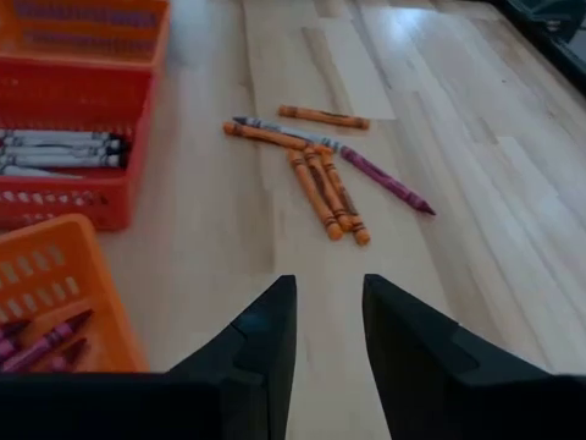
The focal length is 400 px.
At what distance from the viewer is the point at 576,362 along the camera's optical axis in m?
0.24

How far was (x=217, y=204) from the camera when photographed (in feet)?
0.93

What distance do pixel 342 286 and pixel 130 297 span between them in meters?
0.13

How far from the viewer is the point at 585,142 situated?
0.40 meters

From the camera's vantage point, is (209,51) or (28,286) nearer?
(28,286)

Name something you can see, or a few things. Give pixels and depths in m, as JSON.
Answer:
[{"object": "crayons", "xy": [316, 165], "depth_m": 0.313}]

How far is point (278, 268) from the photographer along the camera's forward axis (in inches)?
10.09

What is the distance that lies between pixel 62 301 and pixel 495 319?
25.9 centimetres

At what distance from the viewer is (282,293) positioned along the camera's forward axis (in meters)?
0.09

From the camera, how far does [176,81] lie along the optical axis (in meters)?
0.37

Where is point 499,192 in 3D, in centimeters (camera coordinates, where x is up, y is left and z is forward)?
(2.3, -17.4, 33.4)

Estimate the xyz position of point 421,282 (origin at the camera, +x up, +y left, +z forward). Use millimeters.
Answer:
(-42, -85, 264)

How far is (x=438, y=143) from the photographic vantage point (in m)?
0.37

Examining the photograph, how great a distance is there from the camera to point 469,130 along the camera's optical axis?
387mm

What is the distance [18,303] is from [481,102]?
1.446 ft

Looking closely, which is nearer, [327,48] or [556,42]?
[327,48]

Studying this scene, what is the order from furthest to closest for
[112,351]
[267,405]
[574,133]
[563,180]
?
[574,133] > [563,180] > [112,351] > [267,405]

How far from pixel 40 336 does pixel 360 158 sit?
249 mm
